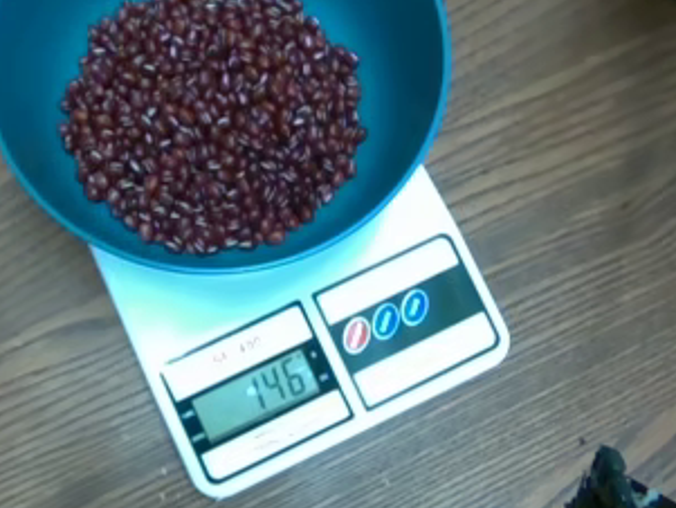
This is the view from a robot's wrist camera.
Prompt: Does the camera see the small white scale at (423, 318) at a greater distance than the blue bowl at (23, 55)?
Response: Yes.

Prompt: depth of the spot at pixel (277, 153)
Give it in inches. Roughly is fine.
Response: From where the picture was taken, the spot at pixel (277, 153) is about 12 in away.

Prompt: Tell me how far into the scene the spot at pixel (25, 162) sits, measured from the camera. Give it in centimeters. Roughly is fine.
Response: The spot at pixel (25, 162) is at a depth of 25 cm.

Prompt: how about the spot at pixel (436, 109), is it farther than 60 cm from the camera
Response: No.

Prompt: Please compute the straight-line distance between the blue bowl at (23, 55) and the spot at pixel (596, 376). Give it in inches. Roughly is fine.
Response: Measured in 3D, the distance from the blue bowl at (23, 55) to the spot at pixel (596, 376) is 11 in.

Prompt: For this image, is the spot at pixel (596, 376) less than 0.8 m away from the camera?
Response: Yes.

